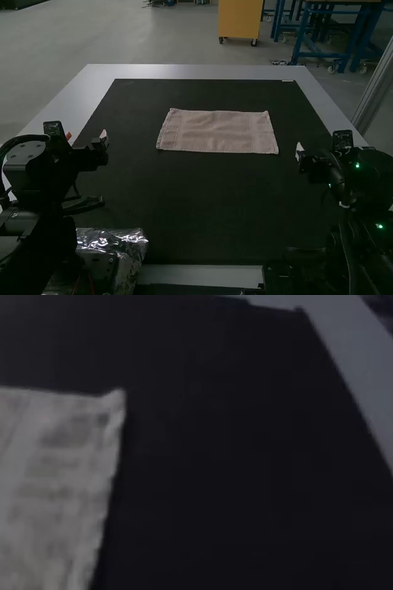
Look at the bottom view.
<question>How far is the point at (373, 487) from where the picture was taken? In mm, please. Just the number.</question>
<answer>528</answer>
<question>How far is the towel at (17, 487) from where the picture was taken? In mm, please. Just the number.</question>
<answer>449</answer>
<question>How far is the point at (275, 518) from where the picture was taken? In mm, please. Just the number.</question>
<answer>471</answer>
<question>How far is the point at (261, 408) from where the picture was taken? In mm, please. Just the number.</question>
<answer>620</answer>
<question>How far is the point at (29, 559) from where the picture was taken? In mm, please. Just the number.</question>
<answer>390</answer>
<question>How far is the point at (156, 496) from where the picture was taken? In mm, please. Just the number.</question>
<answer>472</answer>
